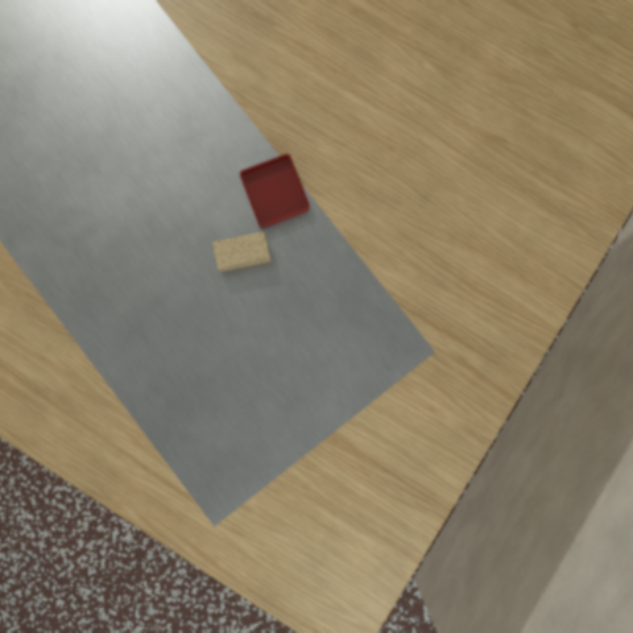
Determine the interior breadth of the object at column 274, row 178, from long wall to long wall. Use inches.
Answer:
About 2.1 inches.
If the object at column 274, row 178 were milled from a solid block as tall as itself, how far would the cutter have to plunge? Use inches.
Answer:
About 0.4 inches.
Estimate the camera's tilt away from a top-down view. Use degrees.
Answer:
About 5 degrees.
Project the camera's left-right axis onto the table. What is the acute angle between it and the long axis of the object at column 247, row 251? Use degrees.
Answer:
About 12 degrees.
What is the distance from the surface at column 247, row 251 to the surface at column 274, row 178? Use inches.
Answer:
About 3.5 inches.
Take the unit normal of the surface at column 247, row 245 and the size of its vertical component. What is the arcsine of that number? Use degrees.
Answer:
About 90 degrees.
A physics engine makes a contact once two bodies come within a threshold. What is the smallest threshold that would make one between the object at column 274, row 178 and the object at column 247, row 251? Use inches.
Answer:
About 0.3 inches.
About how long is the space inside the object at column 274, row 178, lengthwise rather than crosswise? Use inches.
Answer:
About 2.4 inches.
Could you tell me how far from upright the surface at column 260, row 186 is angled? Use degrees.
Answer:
About 90 degrees.
